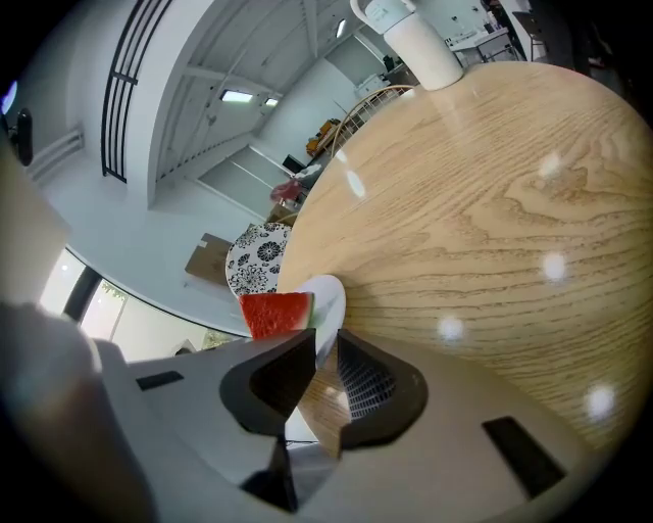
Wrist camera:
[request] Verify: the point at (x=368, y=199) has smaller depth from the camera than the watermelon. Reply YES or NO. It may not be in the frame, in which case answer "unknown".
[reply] NO.
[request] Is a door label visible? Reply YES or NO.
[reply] NO.
